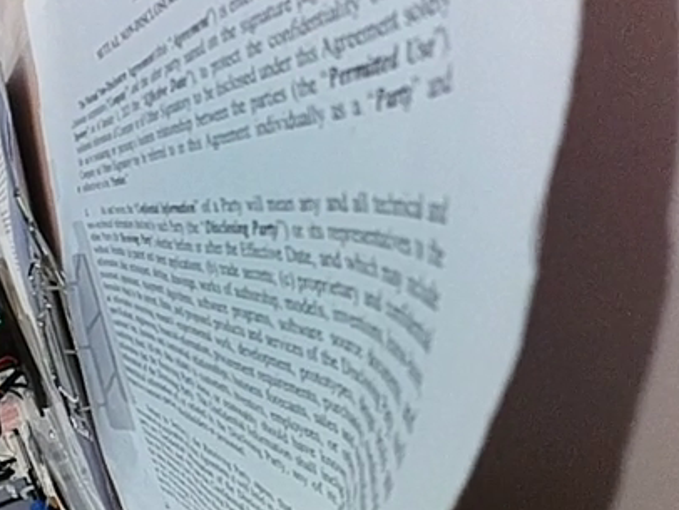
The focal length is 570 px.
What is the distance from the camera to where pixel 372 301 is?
0.265 feet

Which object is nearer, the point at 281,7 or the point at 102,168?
the point at 281,7

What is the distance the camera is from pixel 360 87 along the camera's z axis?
72 millimetres

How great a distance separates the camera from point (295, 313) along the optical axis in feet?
0.32

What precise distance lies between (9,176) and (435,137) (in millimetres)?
244

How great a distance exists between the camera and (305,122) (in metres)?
0.08

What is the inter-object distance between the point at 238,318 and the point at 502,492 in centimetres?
6.6

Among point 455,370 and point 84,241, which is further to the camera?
point 84,241

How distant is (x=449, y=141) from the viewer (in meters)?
0.06

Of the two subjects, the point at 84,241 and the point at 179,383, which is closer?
the point at 179,383

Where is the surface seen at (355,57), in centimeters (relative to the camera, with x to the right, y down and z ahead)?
(0.2, -2.6, 7.2)

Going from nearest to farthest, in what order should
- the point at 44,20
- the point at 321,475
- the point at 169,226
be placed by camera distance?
the point at 321,475 → the point at 169,226 → the point at 44,20

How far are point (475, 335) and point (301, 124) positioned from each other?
0.04 meters

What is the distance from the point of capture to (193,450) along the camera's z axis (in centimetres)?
16.5

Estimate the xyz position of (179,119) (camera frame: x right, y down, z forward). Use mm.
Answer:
(-33, -29, 115)

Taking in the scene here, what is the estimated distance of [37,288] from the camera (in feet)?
0.78

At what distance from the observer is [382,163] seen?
73mm

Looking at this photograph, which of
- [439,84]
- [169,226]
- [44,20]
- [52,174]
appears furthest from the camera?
[52,174]

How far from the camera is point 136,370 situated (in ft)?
0.62

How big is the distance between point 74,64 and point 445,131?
0.504 ft

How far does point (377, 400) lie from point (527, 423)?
28mm

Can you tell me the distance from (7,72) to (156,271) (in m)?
0.22

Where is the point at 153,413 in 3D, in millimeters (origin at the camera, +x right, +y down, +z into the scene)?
(-65, 55, 188)
